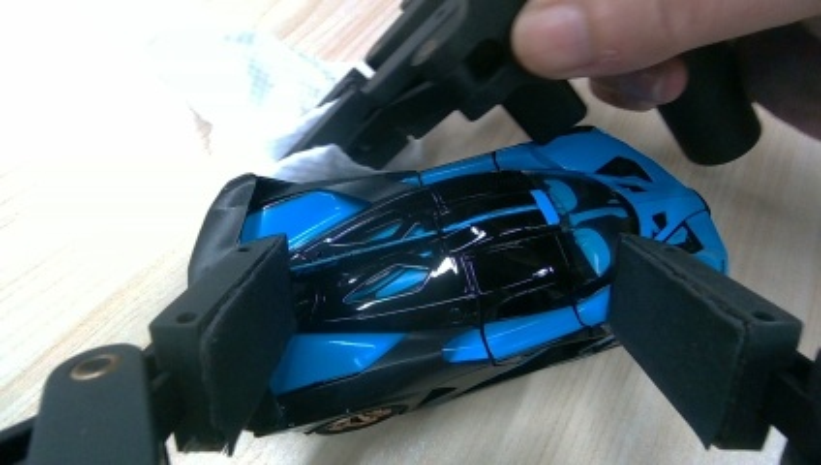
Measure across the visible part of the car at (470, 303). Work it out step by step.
True size ≈ 5.8 cm
Opposite edges: (428, 171), (495, 380)
Size in pixels = sqrt((495 - 428)^2 + (380 - 171)^2) = 219 px
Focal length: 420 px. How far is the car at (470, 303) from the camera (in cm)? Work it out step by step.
Depth = focal length * true size / size in pixels = 420 * 5.8 / 219 = 11.1 cm
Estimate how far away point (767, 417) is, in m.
0.058
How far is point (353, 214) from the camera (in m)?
0.111
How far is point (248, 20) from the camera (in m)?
0.215
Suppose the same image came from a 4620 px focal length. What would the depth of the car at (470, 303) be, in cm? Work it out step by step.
Depth = focal length * true size / size in pixels = 4620 * 5.8 / 219 = 122.4 cm
